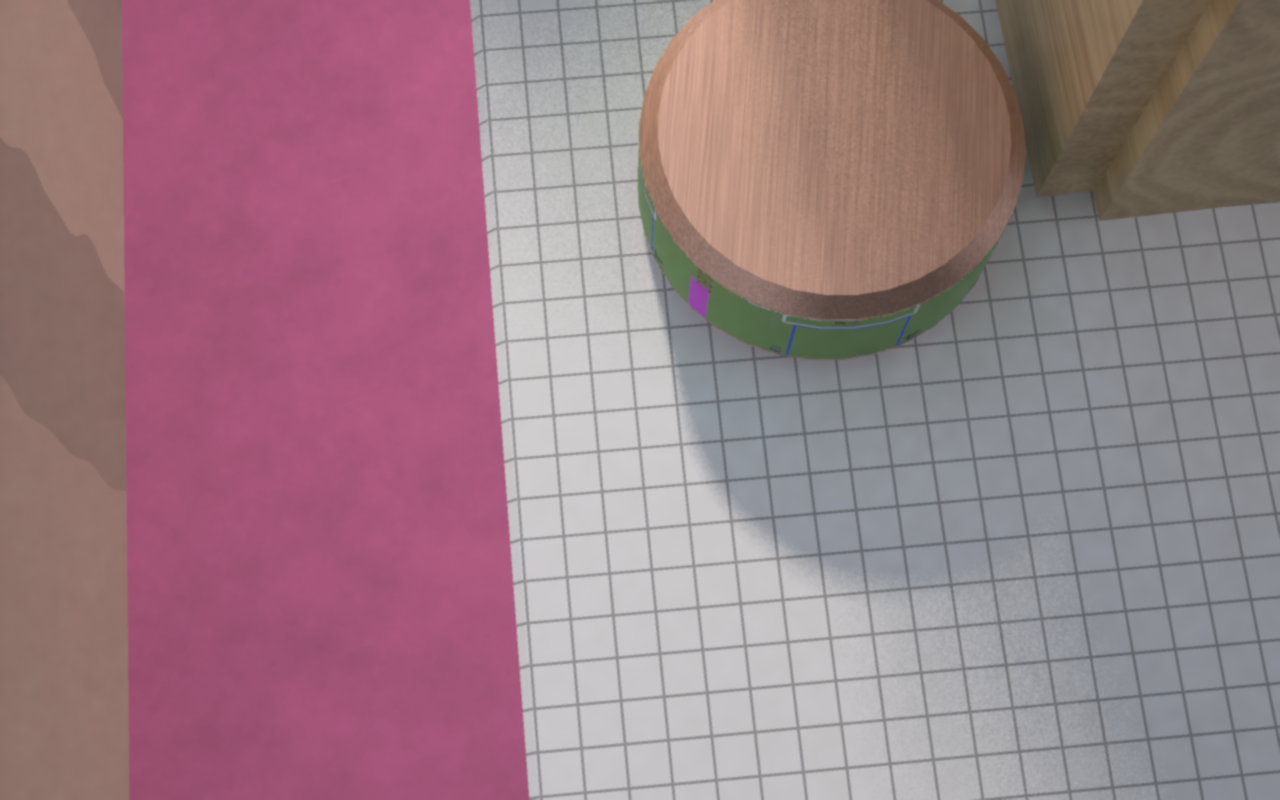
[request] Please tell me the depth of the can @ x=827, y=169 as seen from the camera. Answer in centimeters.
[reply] Depth: 39.3 centimeters.
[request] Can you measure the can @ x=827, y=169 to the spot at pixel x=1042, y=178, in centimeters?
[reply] roughly 5.9 centimeters
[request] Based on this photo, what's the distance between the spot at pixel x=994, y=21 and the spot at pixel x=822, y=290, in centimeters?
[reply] Just about 10.3 centimeters.
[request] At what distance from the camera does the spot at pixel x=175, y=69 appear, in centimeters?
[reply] It's 141.9 centimeters away.
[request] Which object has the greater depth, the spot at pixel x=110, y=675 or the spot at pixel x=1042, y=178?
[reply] The spot at pixel x=110, y=675 is the more distant one.
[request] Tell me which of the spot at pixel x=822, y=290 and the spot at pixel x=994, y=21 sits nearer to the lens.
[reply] Going with the spot at pixel x=822, y=290.
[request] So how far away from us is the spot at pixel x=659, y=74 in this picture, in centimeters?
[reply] 40.1 centimeters.
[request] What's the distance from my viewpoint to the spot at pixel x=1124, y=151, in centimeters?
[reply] Roughly 40.4 centimeters from the viewpoint.
